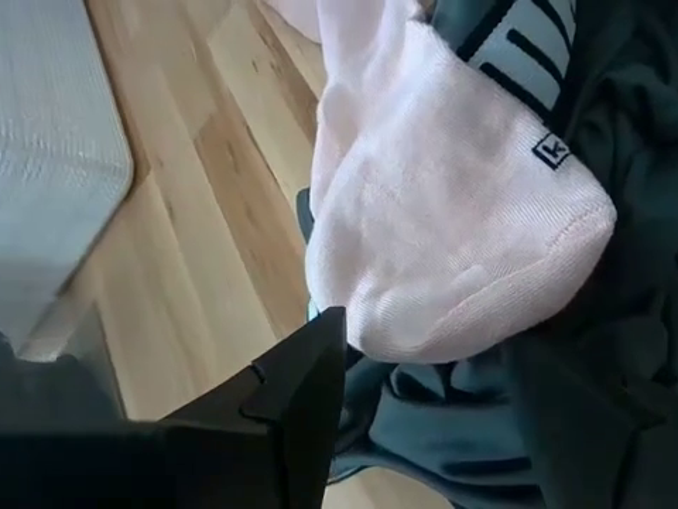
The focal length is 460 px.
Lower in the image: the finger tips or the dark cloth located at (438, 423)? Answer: the dark cloth located at (438, 423)
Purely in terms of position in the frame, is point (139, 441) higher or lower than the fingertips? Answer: lower
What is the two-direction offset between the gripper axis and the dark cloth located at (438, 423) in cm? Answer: right 0.5 and down 2.8
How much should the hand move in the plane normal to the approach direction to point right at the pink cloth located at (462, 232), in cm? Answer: right 0.9 and up 2.4
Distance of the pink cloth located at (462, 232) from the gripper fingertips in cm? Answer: 2.7
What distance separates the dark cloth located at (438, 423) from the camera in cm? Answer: 12.2
